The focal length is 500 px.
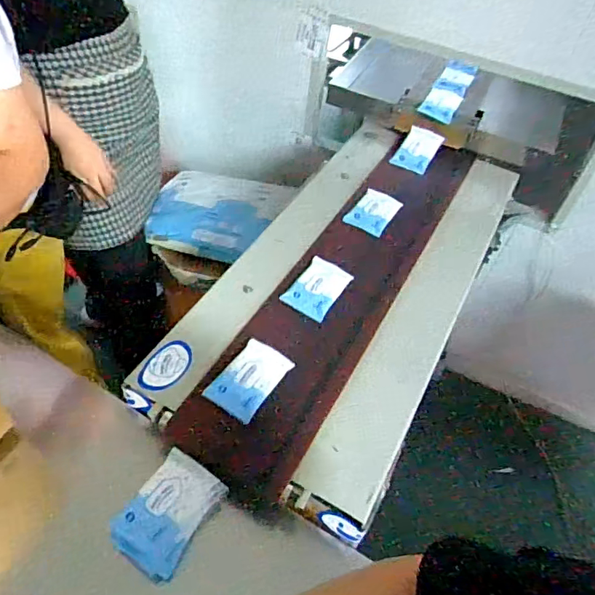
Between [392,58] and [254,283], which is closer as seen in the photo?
[254,283]

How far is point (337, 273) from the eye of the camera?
1.105 m

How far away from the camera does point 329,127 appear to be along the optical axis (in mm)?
1923

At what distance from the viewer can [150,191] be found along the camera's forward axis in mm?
1569

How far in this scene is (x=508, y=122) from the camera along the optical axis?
1.701 m

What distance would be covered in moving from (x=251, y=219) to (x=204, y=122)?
47.7 centimetres

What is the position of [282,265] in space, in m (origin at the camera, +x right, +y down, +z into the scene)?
(-0.032, -0.068, 1.070)

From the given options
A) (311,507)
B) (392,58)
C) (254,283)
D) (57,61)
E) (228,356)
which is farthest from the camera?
(392,58)

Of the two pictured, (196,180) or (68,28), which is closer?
(68,28)

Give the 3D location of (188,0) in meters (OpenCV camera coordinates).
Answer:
(-0.353, -0.953, 1.636)

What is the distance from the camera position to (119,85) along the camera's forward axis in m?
1.271

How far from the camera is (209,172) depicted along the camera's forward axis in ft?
6.093

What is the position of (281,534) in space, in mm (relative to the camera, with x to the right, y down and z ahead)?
(-26, 392, 822)

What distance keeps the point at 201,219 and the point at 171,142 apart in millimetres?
389

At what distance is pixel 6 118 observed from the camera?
2.365ft

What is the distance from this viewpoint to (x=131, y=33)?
49.54 inches

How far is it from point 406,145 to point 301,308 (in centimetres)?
92.5

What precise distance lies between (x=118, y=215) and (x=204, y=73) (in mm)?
649

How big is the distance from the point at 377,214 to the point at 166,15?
3.446 feet

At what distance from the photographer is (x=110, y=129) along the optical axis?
130.1 cm

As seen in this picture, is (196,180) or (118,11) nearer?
(118,11)

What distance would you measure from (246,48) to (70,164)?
0.813 m

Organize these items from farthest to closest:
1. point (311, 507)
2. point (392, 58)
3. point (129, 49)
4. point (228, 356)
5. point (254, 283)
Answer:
point (392, 58), point (129, 49), point (254, 283), point (228, 356), point (311, 507)
